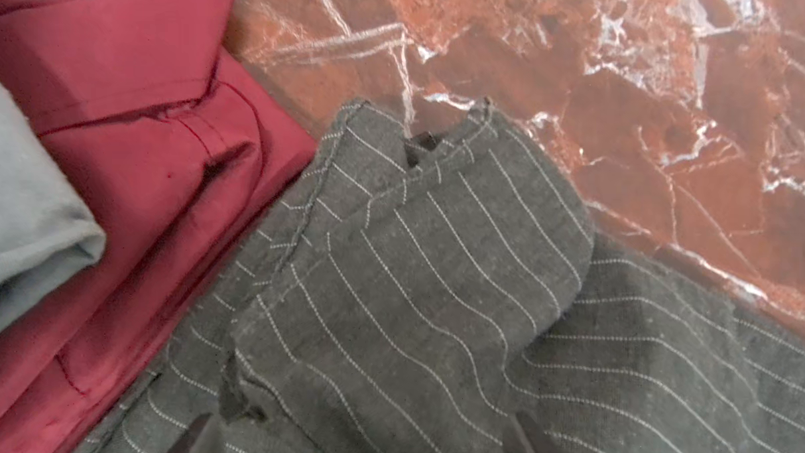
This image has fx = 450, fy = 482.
Prompt: Stitching this image onto the left end of a panorama, would the dark red shirt seen at (x=174, y=145) sit nearer the stitch line than the far edge?
Response: No

Prompt: If the dark red shirt seen at (x=174, y=145) were pushed directly away from the centre of the photo, which way would it move in the image, right or left?
Response: Left

